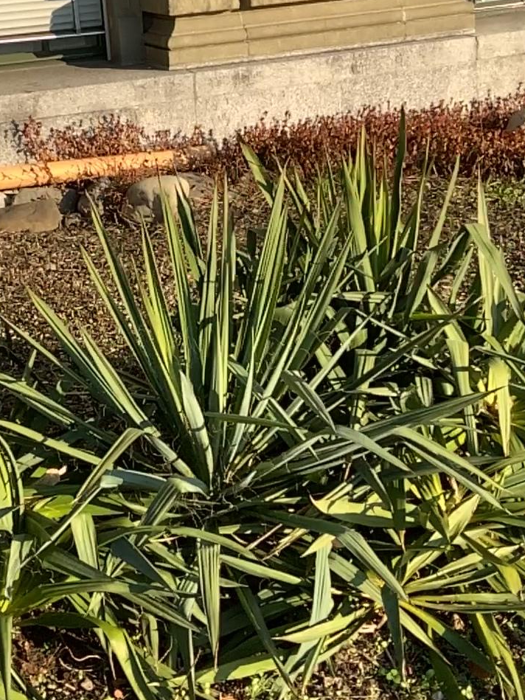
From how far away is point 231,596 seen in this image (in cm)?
244

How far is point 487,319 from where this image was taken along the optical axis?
2.64 metres

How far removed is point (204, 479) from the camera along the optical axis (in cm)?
242

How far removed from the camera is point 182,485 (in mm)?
2286

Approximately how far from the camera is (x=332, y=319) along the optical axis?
2597 millimetres

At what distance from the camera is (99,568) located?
2.22m

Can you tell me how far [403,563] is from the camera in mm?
2410

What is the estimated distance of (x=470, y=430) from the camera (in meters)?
2.50
